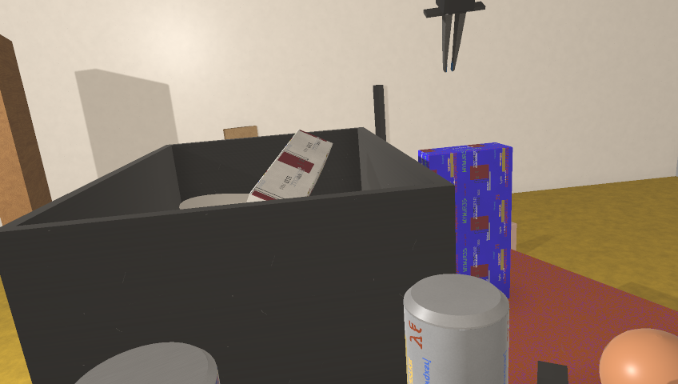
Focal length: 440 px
> Between the spot at [101, 301] and the spot at [532, 252], how much farther out is the latter?
A: 56.0 cm B: 115.5 cm C: 238.2 cm D: 27.2 cm
C
> How far away does the spot at [528, 271] sit from the point where this was shot?
A: 53.7 cm B: 26.7 cm C: 37.8 cm D: 76.1 cm
A
> For this image, is the spot at [428, 235] less than 50 cm away from the camera?
A: No B: Yes
B
> Identify the one closer to the camera: the spot at [19, 207] or the spot at [182, 366].
A: the spot at [182, 366] B: the spot at [19, 207]
A
> How far back from the lens is the spot at [509, 162]?
A: 62.1 cm B: 43.9 cm C: 87.8 cm D: 31.1 cm
B
> I'm wondering how far the spot at [101, 301] is from the spot at [509, 162].
A: 23.9 cm B: 58.7 cm C: 37.4 cm D: 15.2 cm
C
